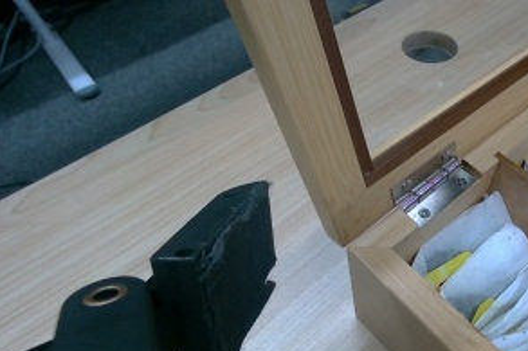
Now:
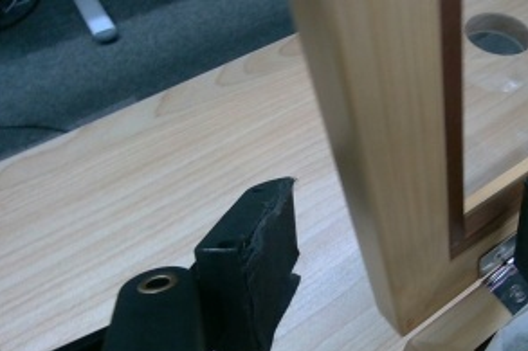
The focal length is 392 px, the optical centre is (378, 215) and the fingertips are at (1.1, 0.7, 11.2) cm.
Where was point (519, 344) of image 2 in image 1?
[438, 257]
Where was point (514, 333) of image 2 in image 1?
[433, 250]
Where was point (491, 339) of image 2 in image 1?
[416, 255]
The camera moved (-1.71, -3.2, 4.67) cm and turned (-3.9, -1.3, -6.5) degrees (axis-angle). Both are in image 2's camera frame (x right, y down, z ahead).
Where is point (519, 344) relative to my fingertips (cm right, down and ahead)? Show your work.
Match in image 1: (438, 257)
Lens distortion: small
Without the rotation = (438, 257) rotated by (3.9, 1.3, 6.5) degrees = (443, 237)
Shift in y = 237 - 344 = -107 px
Pixels from centre = 237 - 215 = 22 px
Depth = (focal length * move down - pixels from centre * move ahead) / shift = (392 * (-3.2) - 22 * 4.67) / (-107) = (-1254.4 - 102.74) / (-107) = -1357.14 / (-107) = 12.7 cm
Right of the camera = (x - centre x) * depth / focal length = (519 - 378) * 12.7 / 392 = 4.6 cm
Down from the camera = (y - centre y) * depth / focal length = (344 - 215) * 12.7 / 392 = 4.2 cm
From the fingertips = (right, down, depth) - fingertips = (4.6, 4.2, 12.7) - (1.1, 0.7, 11.2) = (3.5, 3.5, 1.5) cm
Would the fingertips close on that exact spot? no
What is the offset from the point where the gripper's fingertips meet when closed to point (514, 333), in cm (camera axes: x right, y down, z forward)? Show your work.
Match in image 1: (433, 250)
Lens distortion: small
Without the rotation = (433, 250) rotated by (3.9, 1.3, 6.5) degrees = (439, 230)
Shift in y = 230 - 333 = -103 px
Pixels from centre = 230 - 215 = 15 px
Depth = (focal length * move down - pixels from centre * move ahead) / shift = (392 * (-3.2) - 15 * 4.67) / (-103) = (-1254.4 - 70.05) / (-103) = -1324.45 / (-103) = 12.9 cm
Right of the camera = (x - centre x) * depth / focal length = (514 - 378) * 12.9 / 392 = 4.5 cm
Down from the camera = (y - centre y) * depth / focal length = (333 - 215) * 12.9 / 392 = 3.9 cm
From the fingertips = (right, down, depth) - fingertips = (4.5, 3.9, 12.9) - (1.1, 0.7, 11.2) = (3.4, 3.2, 1.7) cm
Would the fingertips close on that exact spot? no
